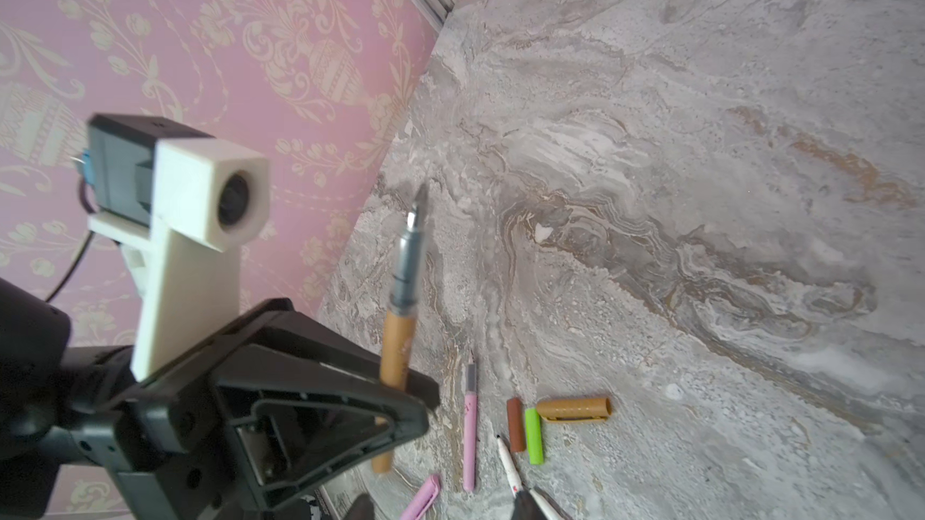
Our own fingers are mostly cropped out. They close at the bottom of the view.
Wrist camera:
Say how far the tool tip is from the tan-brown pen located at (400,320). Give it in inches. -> 2.4 in
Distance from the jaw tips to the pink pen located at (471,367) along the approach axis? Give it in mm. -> 241 mm
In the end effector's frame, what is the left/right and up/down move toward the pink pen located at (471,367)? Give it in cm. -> 3.2 cm to the right / 12.5 cm down
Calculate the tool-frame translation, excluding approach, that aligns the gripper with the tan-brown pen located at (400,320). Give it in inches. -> 0.6 in to the left / 1.0 in up
